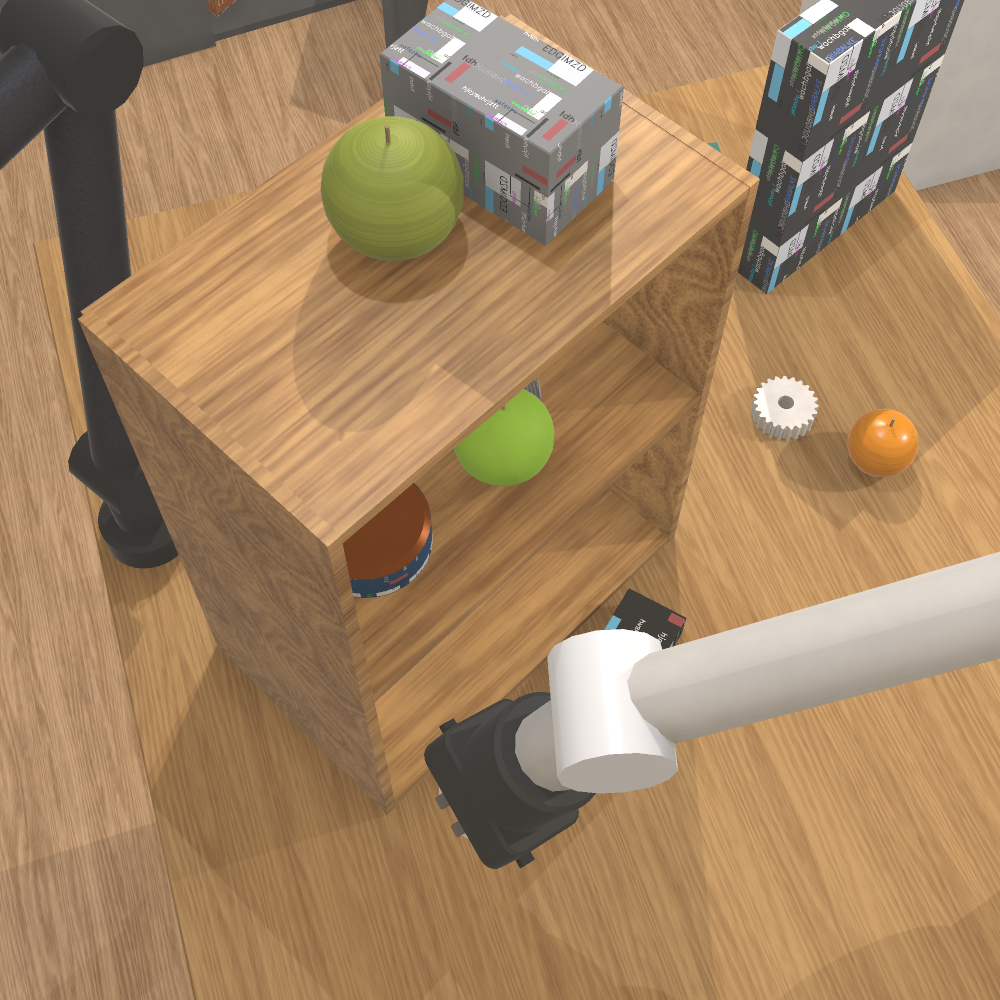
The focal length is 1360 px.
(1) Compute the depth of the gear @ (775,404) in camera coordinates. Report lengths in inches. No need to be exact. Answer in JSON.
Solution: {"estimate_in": 48}
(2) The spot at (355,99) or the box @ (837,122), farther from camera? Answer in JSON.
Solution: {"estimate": "spot at (355,99)"}
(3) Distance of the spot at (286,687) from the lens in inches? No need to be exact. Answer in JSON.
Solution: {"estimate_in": 40}
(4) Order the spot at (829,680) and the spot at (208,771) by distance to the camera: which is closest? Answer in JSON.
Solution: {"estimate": "spot at (829,680)"}
